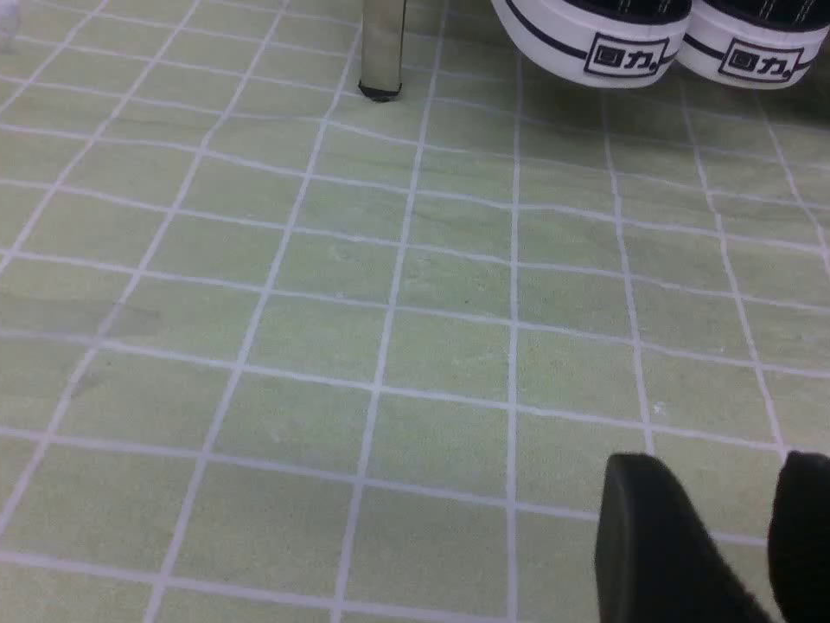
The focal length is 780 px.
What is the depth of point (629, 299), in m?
0.32
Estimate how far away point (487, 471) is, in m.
0.25
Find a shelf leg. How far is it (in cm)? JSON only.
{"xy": [382, 43], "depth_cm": 38.8}
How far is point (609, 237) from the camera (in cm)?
34.9
